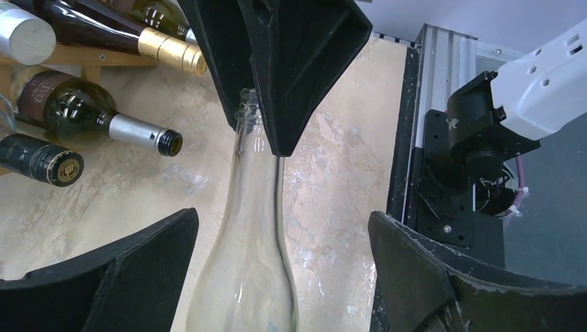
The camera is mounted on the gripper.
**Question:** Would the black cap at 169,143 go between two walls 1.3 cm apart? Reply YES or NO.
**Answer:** NO.

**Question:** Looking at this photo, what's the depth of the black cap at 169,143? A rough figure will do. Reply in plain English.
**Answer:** Estimated at 30 cm.

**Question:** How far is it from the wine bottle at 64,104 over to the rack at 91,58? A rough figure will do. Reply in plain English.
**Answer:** Close to 7 cm.

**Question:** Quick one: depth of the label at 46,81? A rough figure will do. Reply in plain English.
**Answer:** The camera is 29 cm from the label at 46,81.

